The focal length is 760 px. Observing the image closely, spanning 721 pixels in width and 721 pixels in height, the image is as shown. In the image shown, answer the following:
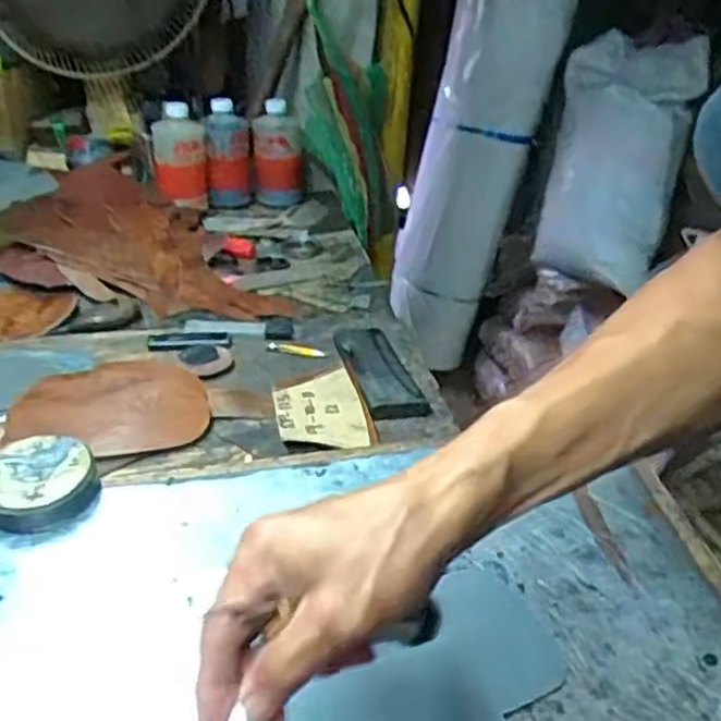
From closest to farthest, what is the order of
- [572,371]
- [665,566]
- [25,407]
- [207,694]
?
[207,694]
[572,371]
[665,566]
[25,407]

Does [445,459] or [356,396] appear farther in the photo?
[356,396]

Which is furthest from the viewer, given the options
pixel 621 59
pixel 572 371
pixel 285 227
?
pixel 621 59

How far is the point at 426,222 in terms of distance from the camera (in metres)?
2.223

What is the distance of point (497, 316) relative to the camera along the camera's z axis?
7.766 feet

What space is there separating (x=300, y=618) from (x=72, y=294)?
25.97 inches

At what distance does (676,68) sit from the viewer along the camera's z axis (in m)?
1.907

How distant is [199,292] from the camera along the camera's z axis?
2.912ft

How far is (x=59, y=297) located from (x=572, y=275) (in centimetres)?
146.2

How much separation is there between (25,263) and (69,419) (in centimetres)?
35.2

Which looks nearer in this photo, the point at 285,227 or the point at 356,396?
the point at 356,396

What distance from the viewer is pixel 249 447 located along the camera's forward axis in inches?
24.86

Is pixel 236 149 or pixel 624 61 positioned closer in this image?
pixel 236 149

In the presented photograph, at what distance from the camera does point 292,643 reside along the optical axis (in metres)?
0.308

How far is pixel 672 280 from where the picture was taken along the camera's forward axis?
392 millimetres

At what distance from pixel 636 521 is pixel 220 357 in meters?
0.406

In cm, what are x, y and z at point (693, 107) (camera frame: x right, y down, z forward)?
(81.7, -62.2, 187.4)

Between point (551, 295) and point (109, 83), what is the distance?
123.6 centimetres

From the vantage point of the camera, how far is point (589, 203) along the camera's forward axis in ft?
6.489

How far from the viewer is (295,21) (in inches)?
46.12

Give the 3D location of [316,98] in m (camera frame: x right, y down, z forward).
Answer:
(-0.061, -0.361, 1.053)

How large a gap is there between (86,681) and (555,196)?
179.0 centimetres

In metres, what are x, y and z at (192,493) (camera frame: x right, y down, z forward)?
(-0.120, 0.095, 0.542)
